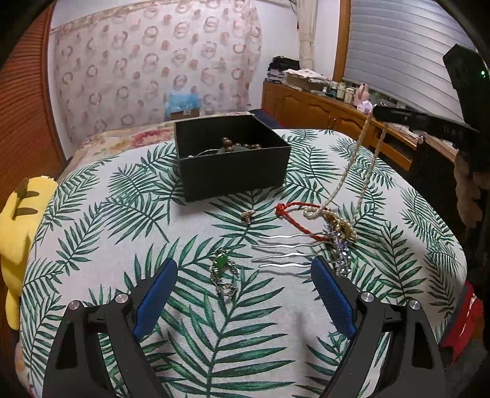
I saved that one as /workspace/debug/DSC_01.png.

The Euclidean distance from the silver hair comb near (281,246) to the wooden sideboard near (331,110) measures 154 cm.
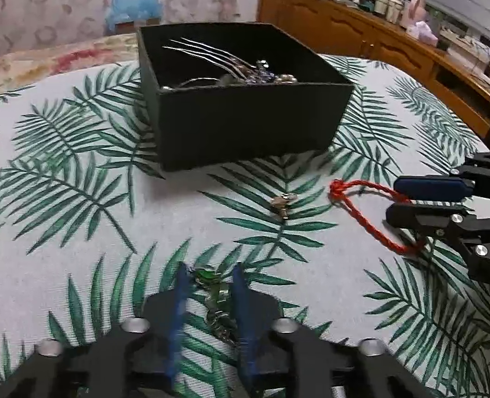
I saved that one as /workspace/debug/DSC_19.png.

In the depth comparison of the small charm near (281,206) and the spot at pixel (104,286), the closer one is the spot at pixel (104,286).
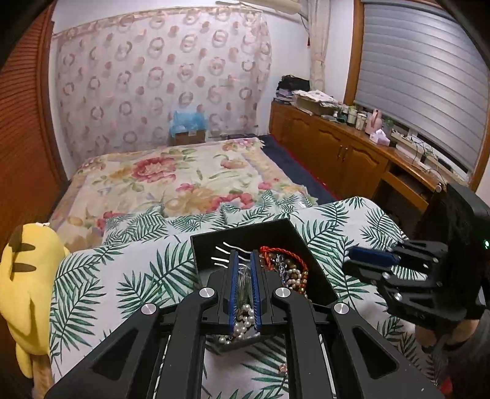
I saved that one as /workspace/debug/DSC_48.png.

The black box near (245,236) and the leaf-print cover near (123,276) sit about 18 cm from each other.
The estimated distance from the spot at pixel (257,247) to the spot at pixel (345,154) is 138 cm.
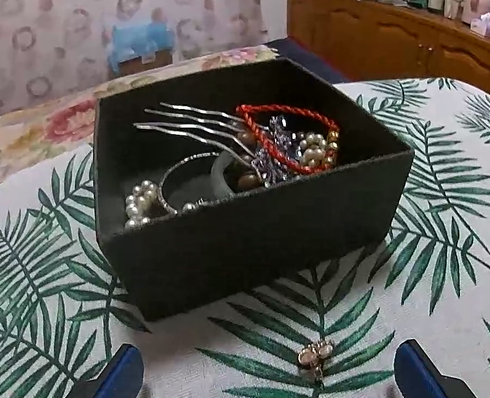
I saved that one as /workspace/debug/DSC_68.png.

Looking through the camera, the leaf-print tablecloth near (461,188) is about 20 cm away.
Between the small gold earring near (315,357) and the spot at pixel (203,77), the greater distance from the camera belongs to the spot at pixel (203,77).
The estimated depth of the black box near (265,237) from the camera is 13 cm.
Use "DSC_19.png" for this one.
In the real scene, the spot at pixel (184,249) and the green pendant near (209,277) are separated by 2 cm, point to point.
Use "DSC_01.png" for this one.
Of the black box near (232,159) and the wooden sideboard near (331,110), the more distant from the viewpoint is the wooden sideboard.
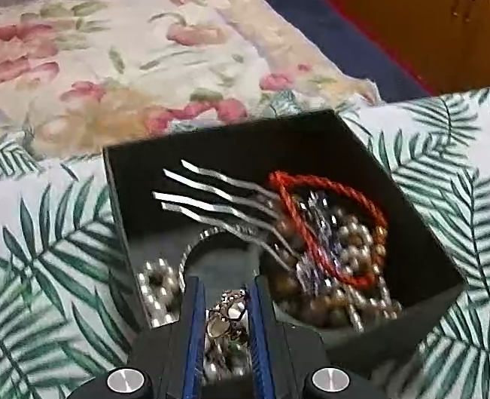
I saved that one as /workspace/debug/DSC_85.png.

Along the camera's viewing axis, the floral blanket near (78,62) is 92 cm out.
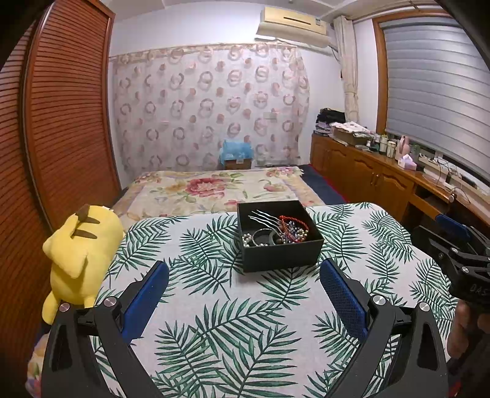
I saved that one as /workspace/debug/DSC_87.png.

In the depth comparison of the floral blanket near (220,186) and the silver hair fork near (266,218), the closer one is the silver hair fork.
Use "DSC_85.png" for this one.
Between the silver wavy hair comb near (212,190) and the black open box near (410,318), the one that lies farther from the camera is the silver wavy hair comb.
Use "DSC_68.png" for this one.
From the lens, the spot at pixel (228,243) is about 12 cm away.
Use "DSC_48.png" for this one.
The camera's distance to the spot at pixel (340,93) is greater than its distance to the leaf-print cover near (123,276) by 131 cm.
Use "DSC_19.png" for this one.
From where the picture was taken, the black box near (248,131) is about 17 cm away.
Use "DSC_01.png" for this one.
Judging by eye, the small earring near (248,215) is 19 cm from the camera.
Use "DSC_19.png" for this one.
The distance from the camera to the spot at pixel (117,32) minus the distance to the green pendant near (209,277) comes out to 131 cm.
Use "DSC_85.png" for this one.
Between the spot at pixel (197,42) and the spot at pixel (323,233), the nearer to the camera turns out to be the spot at pixel (323,233).
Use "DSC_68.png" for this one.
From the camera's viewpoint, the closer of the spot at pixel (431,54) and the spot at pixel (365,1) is the spot at pixel (431,54).
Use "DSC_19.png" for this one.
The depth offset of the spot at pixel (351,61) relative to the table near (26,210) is 22 cm.
